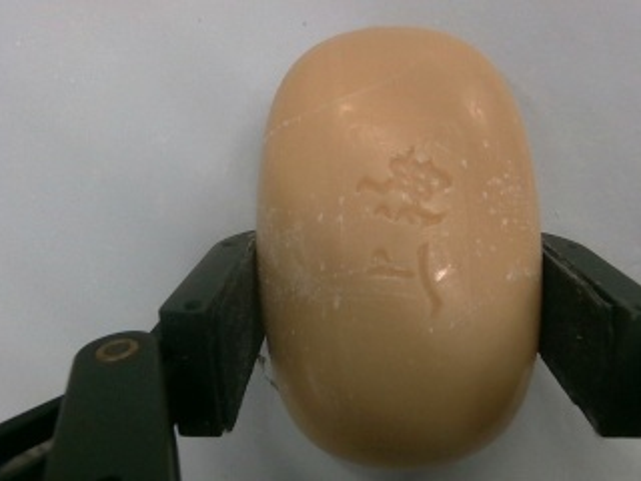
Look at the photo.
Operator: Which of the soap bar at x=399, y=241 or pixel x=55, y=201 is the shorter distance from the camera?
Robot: soap bar at x=399, y=241
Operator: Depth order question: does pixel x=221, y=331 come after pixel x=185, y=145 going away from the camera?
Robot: no
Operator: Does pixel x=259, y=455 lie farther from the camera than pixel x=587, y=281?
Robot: yes
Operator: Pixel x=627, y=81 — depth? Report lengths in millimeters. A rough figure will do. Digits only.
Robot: 100
